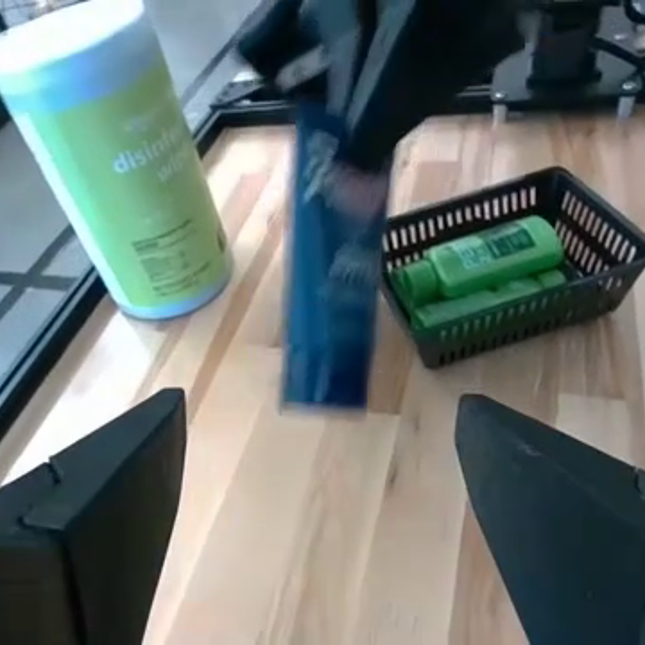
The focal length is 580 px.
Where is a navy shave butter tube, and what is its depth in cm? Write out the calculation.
Pixel: (341, 189)
Edge pixels: (327, 405), (343, 134)
Size in the image = sqrt((343 - 327)^2 + (405 - 134)^2) = 271 px
Real size: about 9.1 cm
Distance = focal length * real size / size in the image = 580 * 9.1 / 271 = 19.5 cm
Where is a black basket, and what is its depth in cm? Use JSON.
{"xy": [611, 251], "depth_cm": 36.5}
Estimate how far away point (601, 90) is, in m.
0.52
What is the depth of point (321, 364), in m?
0.19
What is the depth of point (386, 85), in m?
0.20
